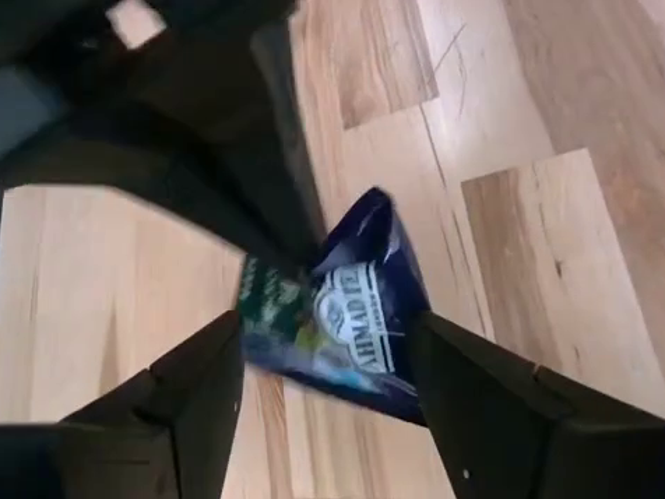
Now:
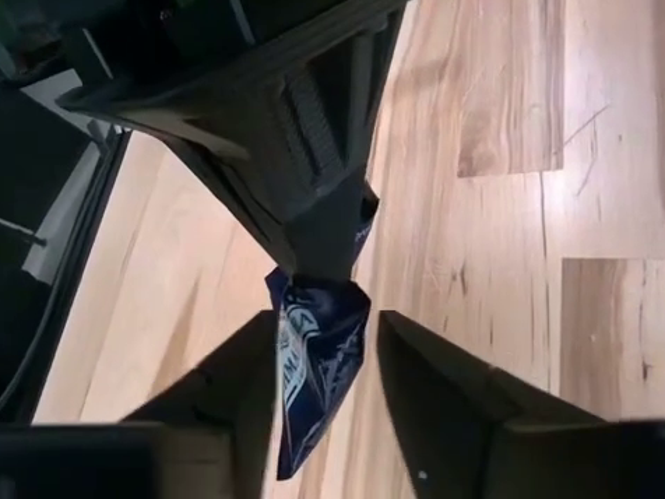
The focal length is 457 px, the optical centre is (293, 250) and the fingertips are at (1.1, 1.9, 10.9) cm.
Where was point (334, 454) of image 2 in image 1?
[296, 445]
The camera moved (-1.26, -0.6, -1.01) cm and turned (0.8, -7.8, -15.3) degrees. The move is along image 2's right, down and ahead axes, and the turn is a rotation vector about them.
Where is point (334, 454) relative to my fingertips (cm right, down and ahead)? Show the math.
Same point in image 1: (296, 445)
Lens distortion: small
Corrected for the turn = (296, 445) rotated by (-0.8, 7.8, 15.3) degrees = (305, 455)
Shift in x = 305 - 334 = -29 px
Pixels from centre = 305 - 293 = 12 px
Depth = (focal length × move right - pixels from centre × move ahead) / shift = (457 × (-1.26) - 12 × (-1.01)) / (-29) = (-575.82 - (-12.12)) / (-29) = -563.7 / (-29) = 19.4 cm
Right of the camera = (x - centre x) × depth / focal length = (334 - 293) × 19.4 / 457 = 1.7 cm
Down from the camera = (y - centre y) × depth / focal length = (454 - 250) × 19.4 / 457 = 8.7 cm
Offset = (right, down, depth) - fingertips = (1.7, 8.7, 19.4) - (1.1, 1.9, 10.9) = (0.6, 6.8, 8.5) cm
Is that point where the fingertips would close? no
